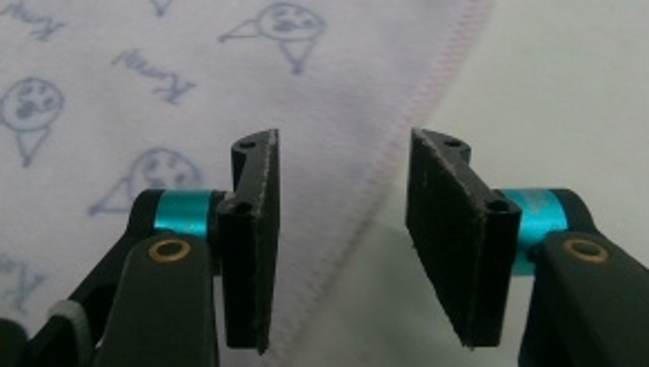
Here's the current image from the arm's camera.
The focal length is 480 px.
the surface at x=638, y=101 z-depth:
5.9 in
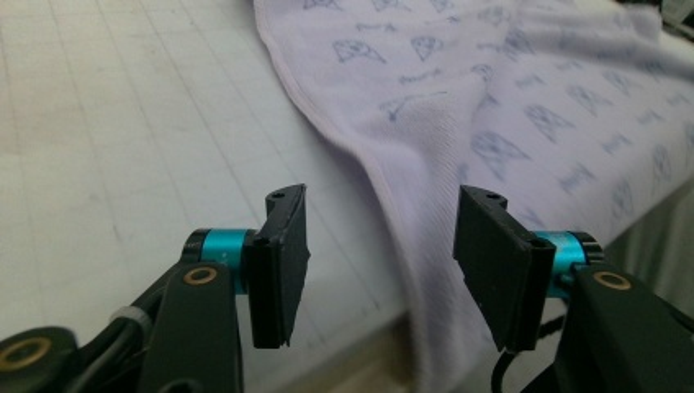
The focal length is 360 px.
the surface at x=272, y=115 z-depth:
6.1 in
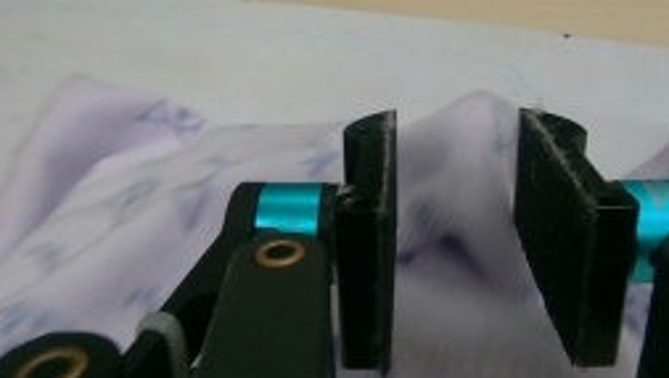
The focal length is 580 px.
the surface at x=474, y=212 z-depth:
7.1 in
